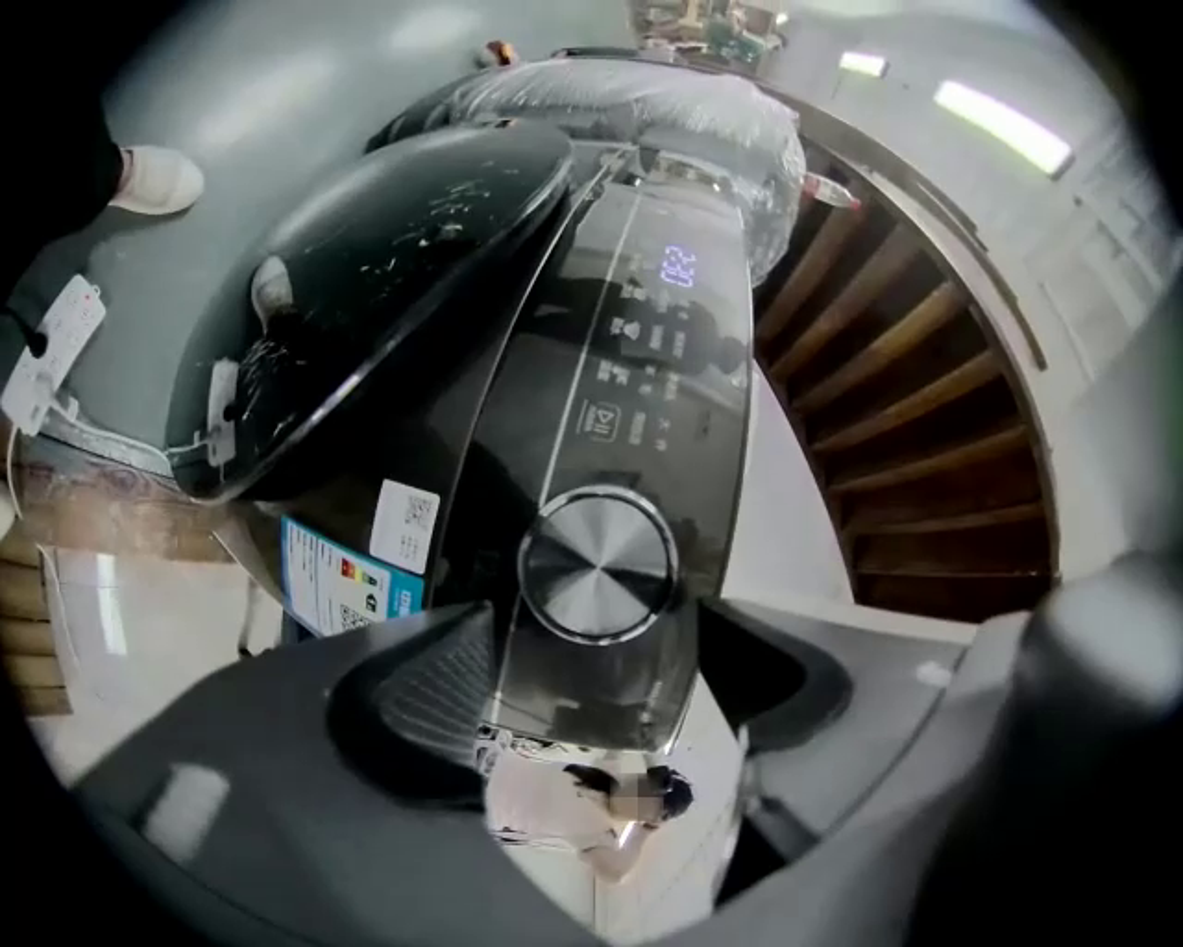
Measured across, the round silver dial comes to 2.5 in.
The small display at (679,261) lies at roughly 6.1 in from the camera.
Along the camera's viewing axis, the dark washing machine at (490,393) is 5.1 in out.
